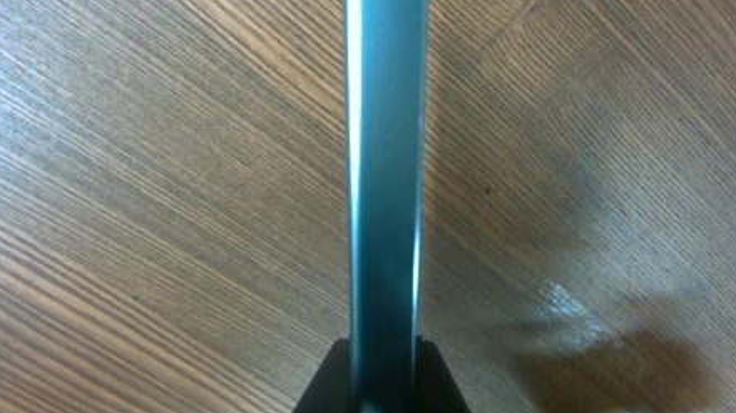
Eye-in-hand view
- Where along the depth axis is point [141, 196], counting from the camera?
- I'd say 8.9 inches.
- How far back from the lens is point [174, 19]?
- 7.7 inches, roughly.
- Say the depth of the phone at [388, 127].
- Maybe 2.4 inches.
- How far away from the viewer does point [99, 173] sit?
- It's 8.7 inches away.
